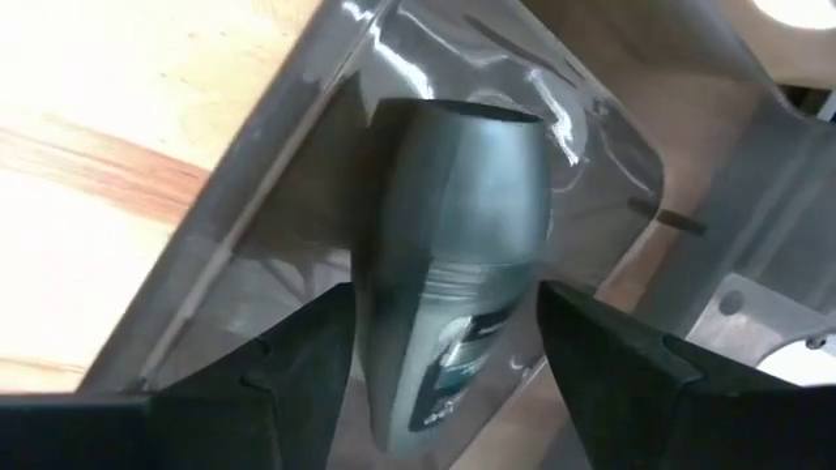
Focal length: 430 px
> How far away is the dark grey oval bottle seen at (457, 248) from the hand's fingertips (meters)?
0.03 m
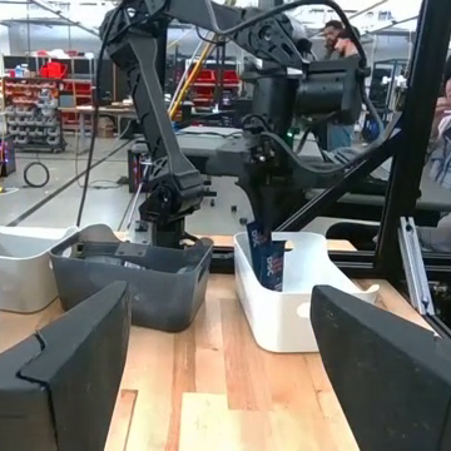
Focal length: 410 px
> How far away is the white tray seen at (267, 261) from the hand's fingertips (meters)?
0.41 m
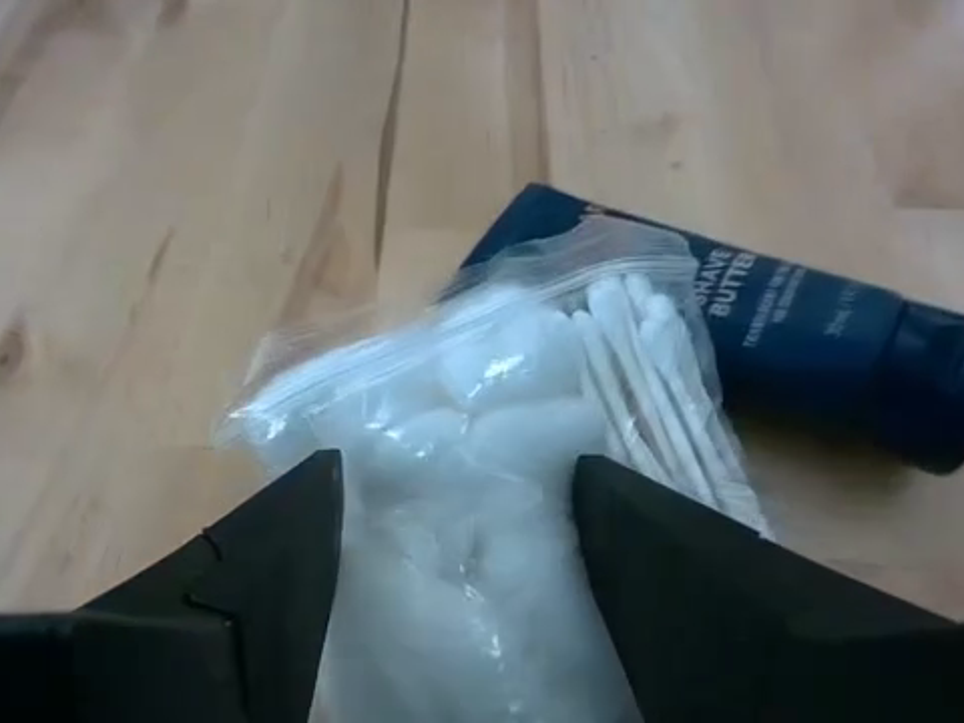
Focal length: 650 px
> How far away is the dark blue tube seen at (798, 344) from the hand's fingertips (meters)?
0.07 m
